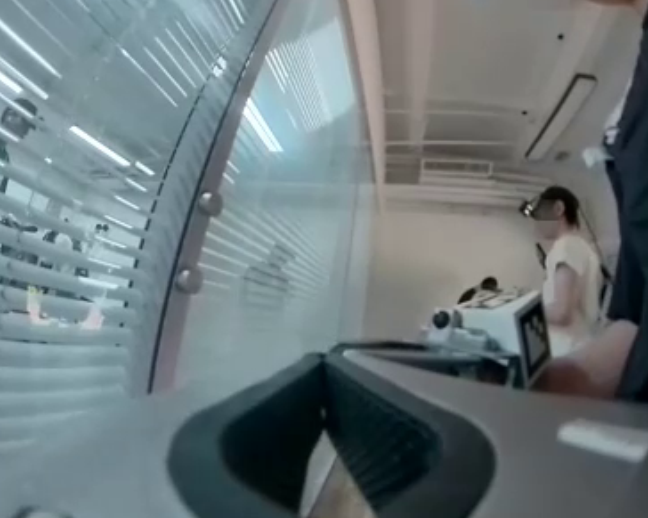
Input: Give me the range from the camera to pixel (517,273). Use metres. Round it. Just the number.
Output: 3.14
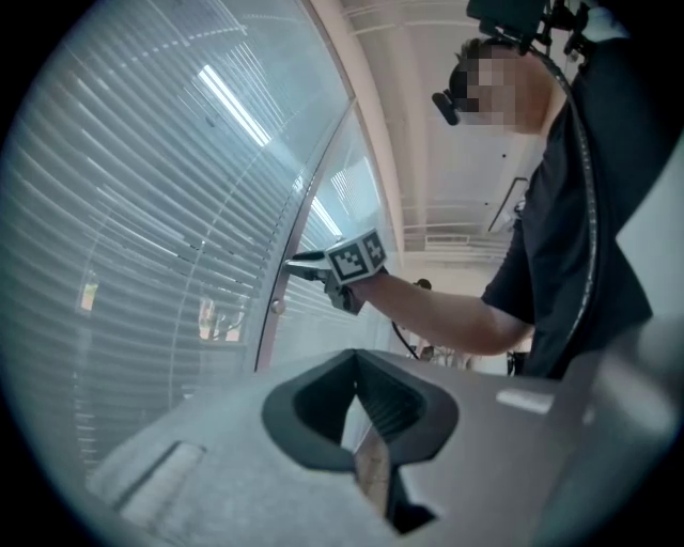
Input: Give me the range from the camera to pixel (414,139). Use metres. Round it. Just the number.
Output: 1.93
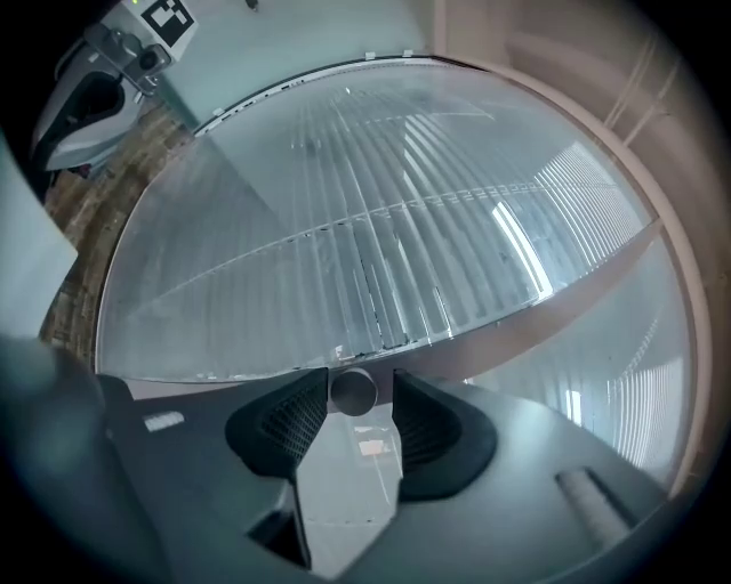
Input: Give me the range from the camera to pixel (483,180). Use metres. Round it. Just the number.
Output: 0.21
